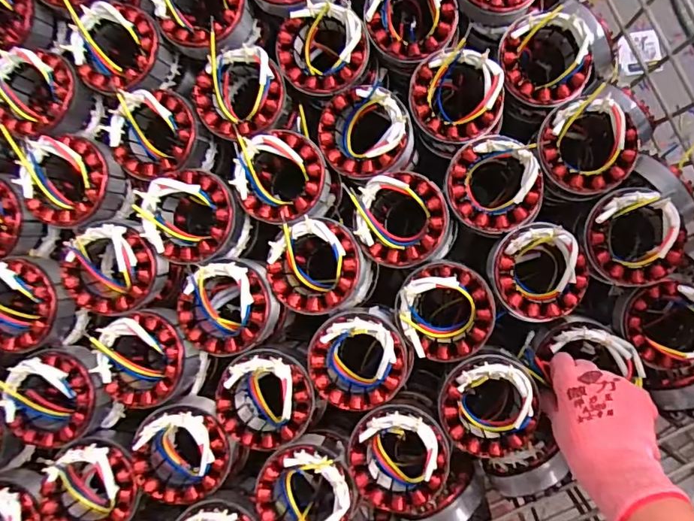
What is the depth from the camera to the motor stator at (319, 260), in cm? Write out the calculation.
Opposite edges: (265, 266), (372, 266)
Physical size parallel to the image plane: about 10.0 cm
Apparent size = 372 - 265 = 107 px
Focal length: about 490 px
Distance = focal length * physical size / apparent size = 490 * 10.0 / 107 = 45.8 cm
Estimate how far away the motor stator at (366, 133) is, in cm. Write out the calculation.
Opposite edges: (317, 132), (414, 132)
Physical size parallel to the image plane: about 9.1 cm
Apparent size = 414 - 317 = 97 px
Distance = focal length * physical size / apparent size = 490 * 9.1 / 97 = 46.0 cm
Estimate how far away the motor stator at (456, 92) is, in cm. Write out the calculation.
Opposite edges: (452, 47), (451, 156)
Physical size parallel to the image plane: about 10.7 cm
Apparent size = sqrt((452 - 451)^2 + (156 - 47)^2) = 109 px
Distance = focal length * physical size / apparent size = 490 * 10.7 / 109 = 48.1 cm
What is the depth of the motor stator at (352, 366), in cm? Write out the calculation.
Opposite edges: (306, 360), (412, 360)
Physical size parallel to the image plane: about 9.6 cm
Apparent size = 412 - 306 = 106 px
Distance = focal length * physical size / apparent size = 490 * 9.6 / 106 = 44.4 cm
